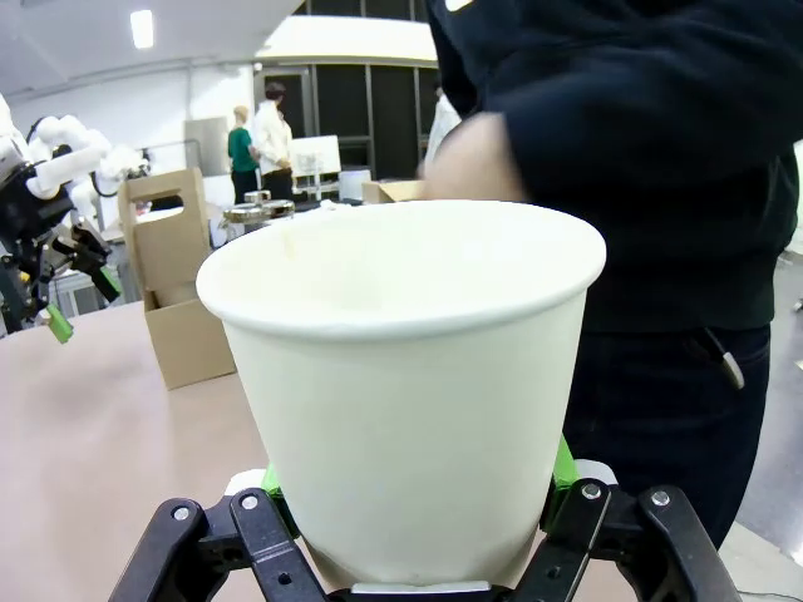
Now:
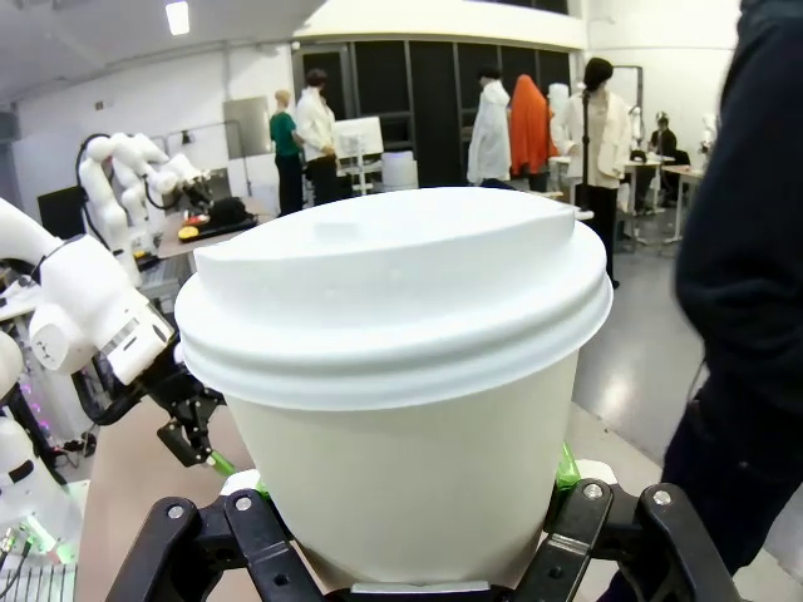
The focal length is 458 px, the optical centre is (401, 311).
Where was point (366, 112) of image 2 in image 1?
[325, 133]
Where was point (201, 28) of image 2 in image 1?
[165, 43]
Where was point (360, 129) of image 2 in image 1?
[318, 148]
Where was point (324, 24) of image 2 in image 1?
[285, 45]
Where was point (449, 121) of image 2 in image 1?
[408, 147]
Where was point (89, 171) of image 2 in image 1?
[37, 150]
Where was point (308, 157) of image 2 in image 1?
[263, 171]
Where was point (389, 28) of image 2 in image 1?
[350, 51]
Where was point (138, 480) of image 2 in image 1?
out of view
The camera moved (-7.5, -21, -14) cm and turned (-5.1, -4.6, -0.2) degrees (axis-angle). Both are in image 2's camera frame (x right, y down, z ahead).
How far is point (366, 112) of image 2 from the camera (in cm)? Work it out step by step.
Match in image 1: (325, 133)
Lens distortion: too large to triangulate
Depth ≈ 586.8 cm
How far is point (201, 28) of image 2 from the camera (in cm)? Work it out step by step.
Match in image 1: (165, 43)
Lens distortion: too large to triangulate
Depth ≈ 401.4 cm
